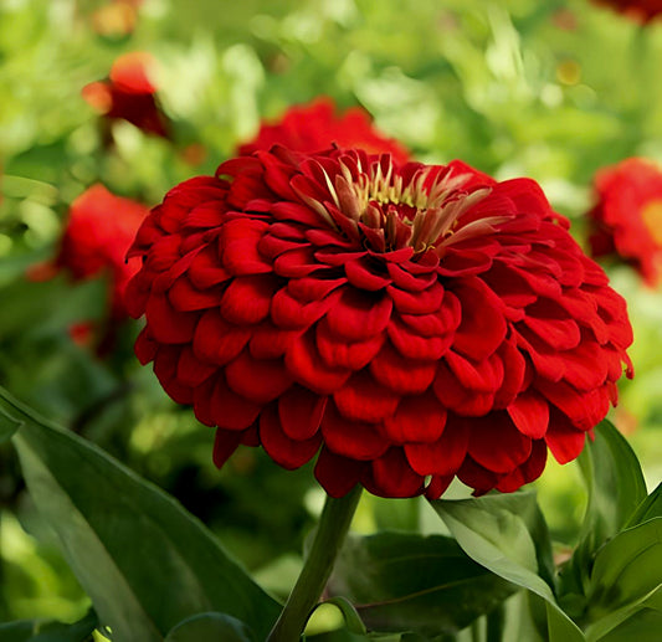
<question>Work out how far the green leaf at (415, 584) is from the camera's viewpoint. Use cm. Number only.</question>
<answer>31.7</answer>
